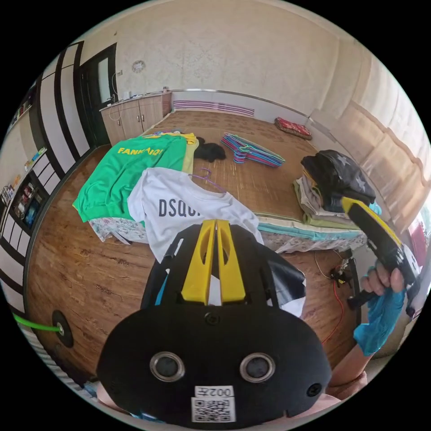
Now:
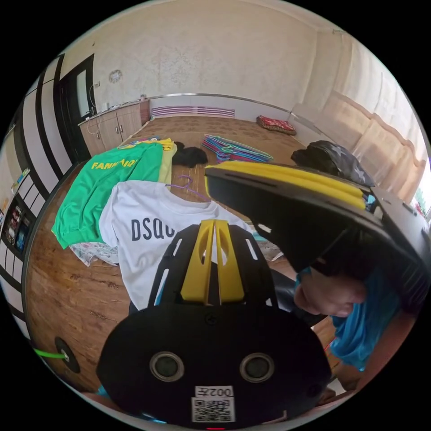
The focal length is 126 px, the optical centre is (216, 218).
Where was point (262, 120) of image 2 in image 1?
[280, 122]
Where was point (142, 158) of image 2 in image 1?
[168, 149]
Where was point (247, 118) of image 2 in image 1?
[265, 119]
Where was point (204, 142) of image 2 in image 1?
[223, 140]
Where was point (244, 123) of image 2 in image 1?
[263, 124]
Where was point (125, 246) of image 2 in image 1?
[152, 219]
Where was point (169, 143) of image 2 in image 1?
[192, 138]
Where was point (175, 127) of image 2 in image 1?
[195, 122]
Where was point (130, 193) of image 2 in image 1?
[159, 178]
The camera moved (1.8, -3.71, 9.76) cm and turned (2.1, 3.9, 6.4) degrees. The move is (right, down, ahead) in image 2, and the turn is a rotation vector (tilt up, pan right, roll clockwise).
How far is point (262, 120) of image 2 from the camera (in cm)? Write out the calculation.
Same point in image 1: (280, 122)
Lens distortion: too large to triangulate
Depth ≈ 181.0 cm
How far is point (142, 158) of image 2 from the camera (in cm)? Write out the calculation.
Same point in image 1: (168, 149)
Lens distortion: too large to triangulate
Depth ≈ 58.6 cm
